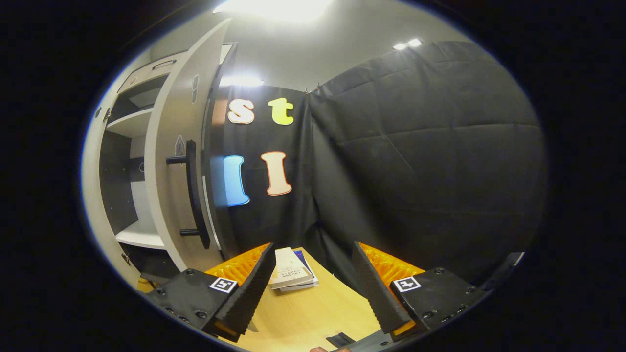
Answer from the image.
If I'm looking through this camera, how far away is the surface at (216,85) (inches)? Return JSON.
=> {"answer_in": 11.2}
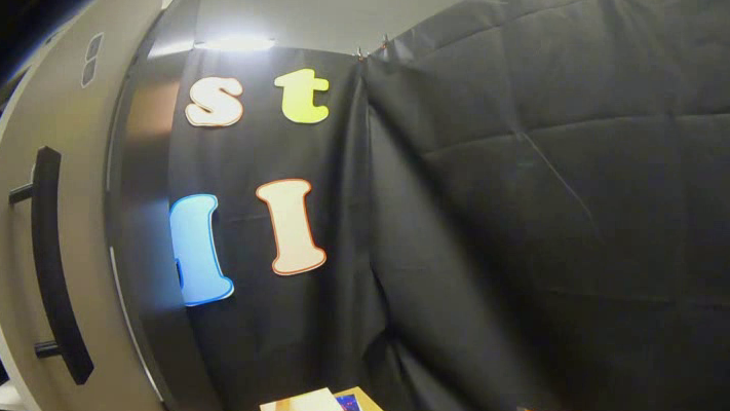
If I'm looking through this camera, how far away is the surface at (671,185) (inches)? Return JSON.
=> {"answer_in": 14.3}
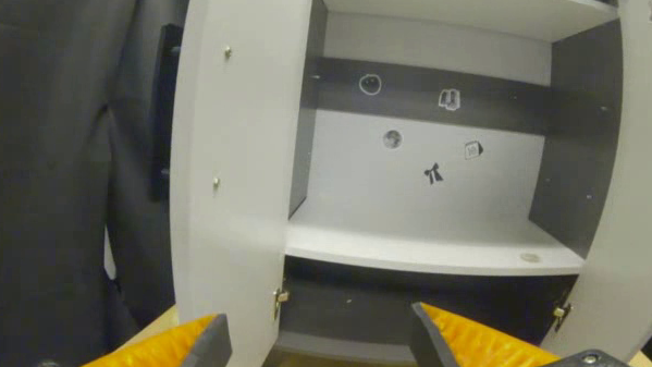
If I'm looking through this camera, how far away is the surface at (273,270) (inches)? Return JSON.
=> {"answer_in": 16.9}
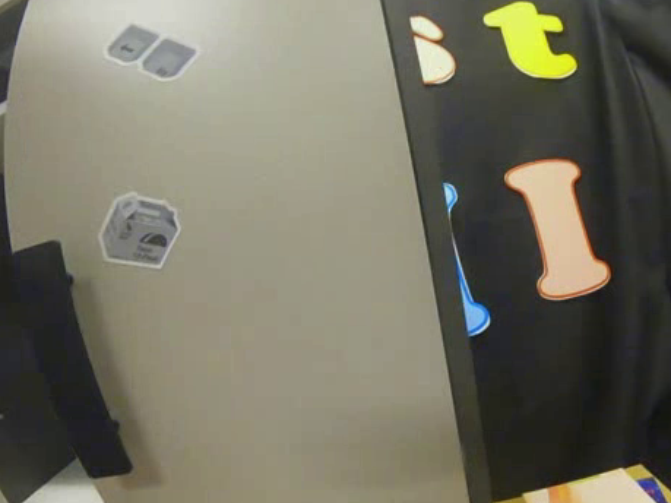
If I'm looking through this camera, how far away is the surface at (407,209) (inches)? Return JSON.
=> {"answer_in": 11.2}
